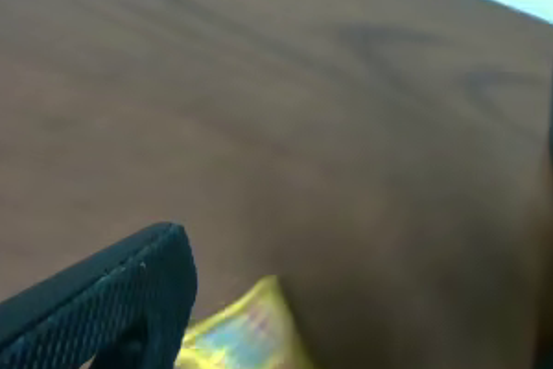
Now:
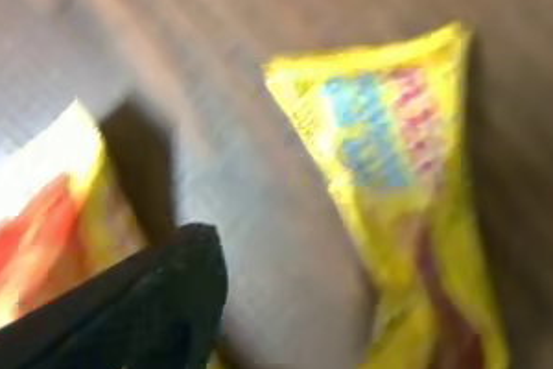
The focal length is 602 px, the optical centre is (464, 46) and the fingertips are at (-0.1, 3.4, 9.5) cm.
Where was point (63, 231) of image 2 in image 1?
out of view
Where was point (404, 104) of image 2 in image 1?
[252, 321]
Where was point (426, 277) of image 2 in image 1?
out of view
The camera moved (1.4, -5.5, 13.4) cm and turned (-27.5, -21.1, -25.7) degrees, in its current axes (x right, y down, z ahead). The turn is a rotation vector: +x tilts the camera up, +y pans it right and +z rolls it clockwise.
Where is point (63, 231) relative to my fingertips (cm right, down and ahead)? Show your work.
In image 1: out of view, so can't triangulate
Depth ≈ 12.7 cm
Right of the camera ≈ -8.6 cm
Down from the camera ≈ 4.0 cm
Offset = (right, down, depth) - fingertips = (-8.6, 4.0, 12.7) - (-0.1, 3.4, 9.5) = (-8.5, 0.6, 3.2) cm
If I closed now, would that point be between the fingertips? no
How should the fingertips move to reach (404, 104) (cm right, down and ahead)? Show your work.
In image 1: (252, 321)
Lens distortion: small
Corrected for the turn = (252, 321) rotated by (27.5, 21.1, 25.7) degrees = (461, -42)
Disparity in y = -42 - 104 = -146 px
Pixels from centre = -42 - 46 = -88 px
Depth = (focal length × move down - pixels from centre × move ahead) / disparity = (602 × (-5.5) - (-88) × 13.4) / (-146) = (-3311 - (-1179.2)) / (-146) = -2131.8 / (-146) = 14.6 cm
Right of the camera = (x - centre x) × depth / focal length = (404 - 464) × 14.6 / 602 = -1.5 cm
Down from the camera = (y - centre y) × depth / focal length = (104 - 46) × 14.6 / 602 = 1.4 cm
Offset = (right, down, depth) - fingertips = (-1.5, 1.4, 14.6) - (-0.1, 3.4, 9.5) = (-1.4, -2.0, 5.1) cm
If I closed now, would that point be between the fingertips? no
